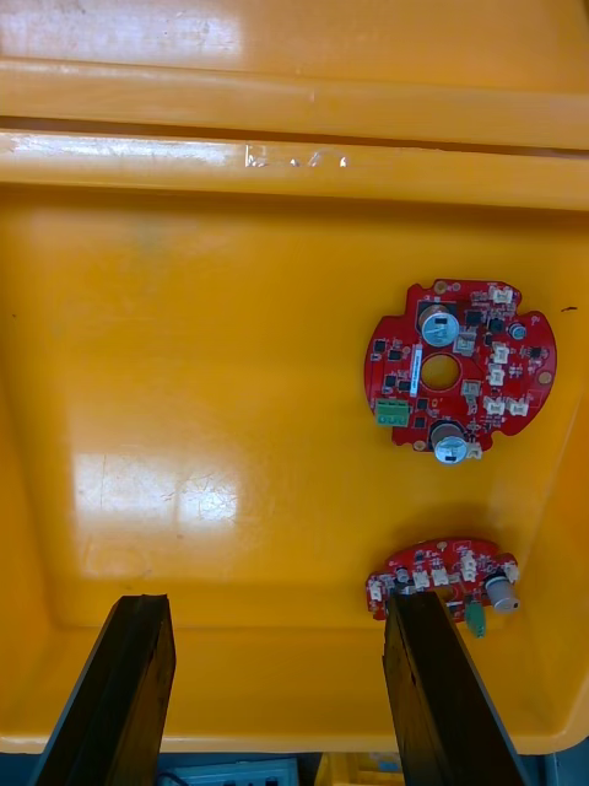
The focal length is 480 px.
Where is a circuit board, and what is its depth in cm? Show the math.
Pixel: (503, 366)
Edge pixels: (365, 371), (555, 371)
Size in pixels = 555 − 365 = 190 px
Actual size ≈ 9.1 cm
Distance from the camera = focal length × actual size / size in pixels = 480 × 9.1 / 190 = 23.0 cm
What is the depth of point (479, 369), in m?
0.234
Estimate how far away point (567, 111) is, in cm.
14.4
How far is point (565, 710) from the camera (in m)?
0.269
